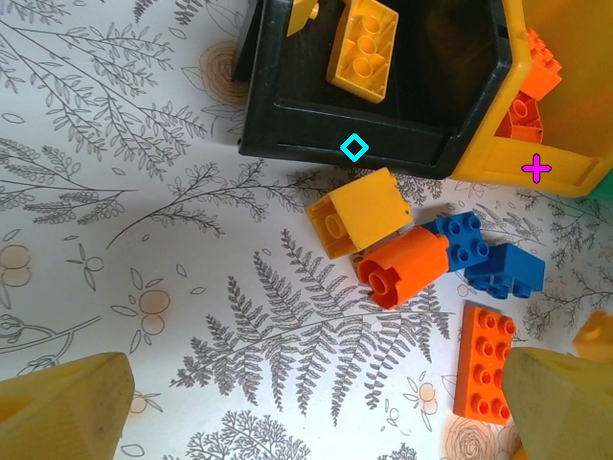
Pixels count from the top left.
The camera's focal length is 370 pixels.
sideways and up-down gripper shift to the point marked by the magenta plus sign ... 13.9 cm to the right, 0.6 cm up
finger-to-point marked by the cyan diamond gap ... 12.2 cm
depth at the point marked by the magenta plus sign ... 22.9 cm
